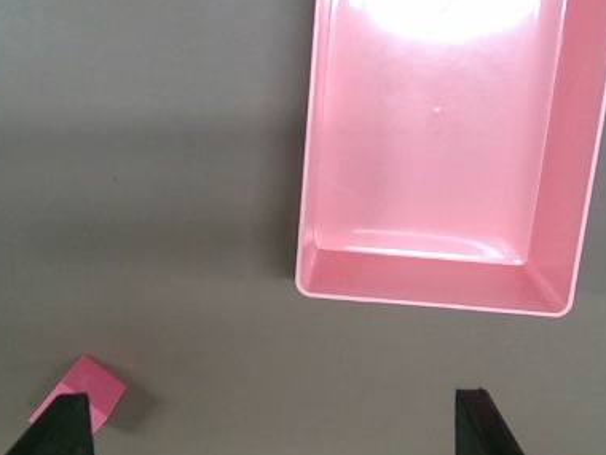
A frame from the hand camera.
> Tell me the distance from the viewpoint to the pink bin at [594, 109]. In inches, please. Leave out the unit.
19.7
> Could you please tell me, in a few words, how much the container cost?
Can't tell from the photo.
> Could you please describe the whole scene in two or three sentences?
An empty pink rectangular tray sits at the upper right on a plain greyish surface, with light reflecting off its bottom. A small, darker pink block is at the lower left. Two dark gripper fingers are visible along the bottom edge.
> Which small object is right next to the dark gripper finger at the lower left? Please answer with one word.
Block
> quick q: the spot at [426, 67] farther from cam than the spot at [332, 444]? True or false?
False
